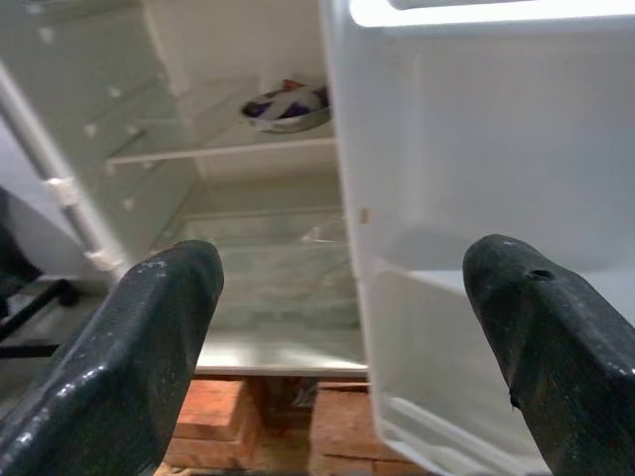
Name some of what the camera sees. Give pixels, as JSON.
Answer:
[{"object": "fridge", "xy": [239, 189]}]

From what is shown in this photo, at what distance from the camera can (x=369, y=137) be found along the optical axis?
33.5 centimetres

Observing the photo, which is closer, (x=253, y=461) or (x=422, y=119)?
(x=422, y=119)

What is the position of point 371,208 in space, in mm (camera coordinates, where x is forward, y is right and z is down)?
(377, 49, -26)

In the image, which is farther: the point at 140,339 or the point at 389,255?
the point at 389,255

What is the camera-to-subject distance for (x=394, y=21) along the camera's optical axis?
0.791 feet

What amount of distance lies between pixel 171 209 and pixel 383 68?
62.2 centimetres

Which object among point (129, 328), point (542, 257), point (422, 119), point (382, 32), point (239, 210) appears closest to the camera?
point (129, 328)

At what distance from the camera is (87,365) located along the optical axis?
0.183 feet

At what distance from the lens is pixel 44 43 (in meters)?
0.535

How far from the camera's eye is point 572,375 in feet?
0.207

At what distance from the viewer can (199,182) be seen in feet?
3.001

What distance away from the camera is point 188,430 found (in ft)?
2.566

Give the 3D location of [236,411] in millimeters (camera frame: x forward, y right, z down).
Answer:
(780, -157, 335)

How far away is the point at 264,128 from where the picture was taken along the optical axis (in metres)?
0.594

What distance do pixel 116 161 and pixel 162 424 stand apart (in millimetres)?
655

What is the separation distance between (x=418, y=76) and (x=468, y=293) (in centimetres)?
22.7

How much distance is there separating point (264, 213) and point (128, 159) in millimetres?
282
